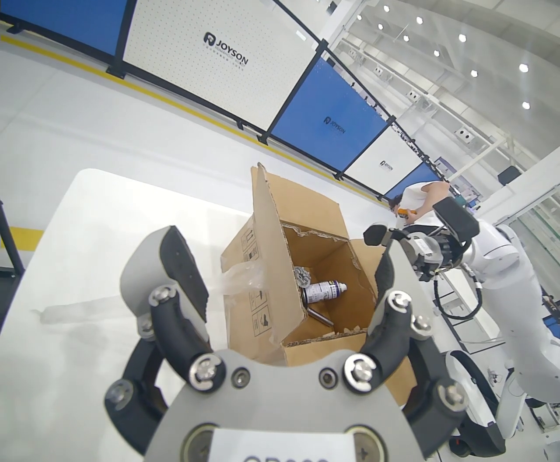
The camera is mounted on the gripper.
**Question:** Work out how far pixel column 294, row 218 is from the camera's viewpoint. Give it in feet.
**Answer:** 1.5 ft

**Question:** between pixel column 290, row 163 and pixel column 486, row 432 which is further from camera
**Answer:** pixel column 290, row 163

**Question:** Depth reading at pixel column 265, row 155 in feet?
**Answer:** 7.8 ft

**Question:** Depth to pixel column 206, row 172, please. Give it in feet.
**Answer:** 5.2 ft

